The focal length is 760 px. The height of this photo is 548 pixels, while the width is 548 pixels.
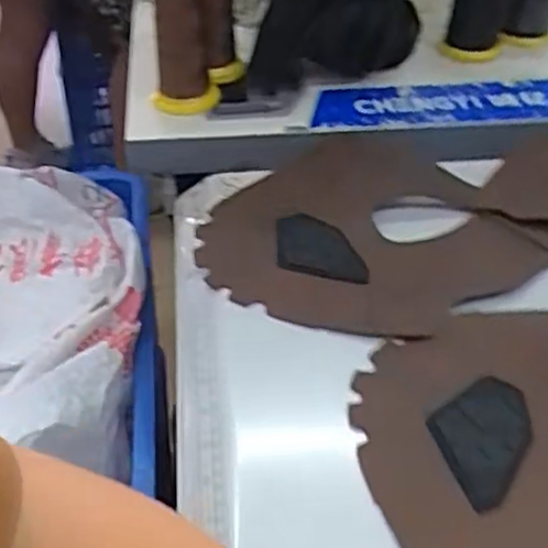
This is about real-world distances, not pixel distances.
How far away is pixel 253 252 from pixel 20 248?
332 mm

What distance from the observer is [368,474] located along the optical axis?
43.0 cm

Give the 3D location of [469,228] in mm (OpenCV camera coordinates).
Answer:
(145, -34, 584)

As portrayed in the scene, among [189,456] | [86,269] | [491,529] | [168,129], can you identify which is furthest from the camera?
[86,269]

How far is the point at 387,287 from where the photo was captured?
1.759 ft

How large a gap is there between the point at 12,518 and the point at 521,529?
0.860 feet

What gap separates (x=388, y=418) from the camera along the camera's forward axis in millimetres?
451

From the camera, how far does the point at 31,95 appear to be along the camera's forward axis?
1.657m

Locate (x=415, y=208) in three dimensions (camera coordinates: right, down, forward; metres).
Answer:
(0.109, -0.050, 0.601)

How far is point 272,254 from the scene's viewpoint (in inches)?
21.72

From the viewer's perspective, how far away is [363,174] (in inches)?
24.29

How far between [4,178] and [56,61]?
79.6 cm

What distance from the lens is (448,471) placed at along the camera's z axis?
0.426 meters

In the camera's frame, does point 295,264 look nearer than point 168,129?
Yes

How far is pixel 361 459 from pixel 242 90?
39.1cm

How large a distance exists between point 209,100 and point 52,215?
22.7 cm

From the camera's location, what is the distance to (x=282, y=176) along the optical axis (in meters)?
0.622

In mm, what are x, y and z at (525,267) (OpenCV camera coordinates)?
(177, -4, 554)

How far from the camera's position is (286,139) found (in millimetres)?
651

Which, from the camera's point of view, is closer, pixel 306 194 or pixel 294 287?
pixel 294 287

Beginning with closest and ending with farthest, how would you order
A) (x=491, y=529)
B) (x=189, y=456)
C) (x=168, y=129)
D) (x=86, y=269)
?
(x=491, y=529) → (x=189, y=456) → (x=168, y=129) → (x=86, y=269)

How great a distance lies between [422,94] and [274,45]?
0.141 m
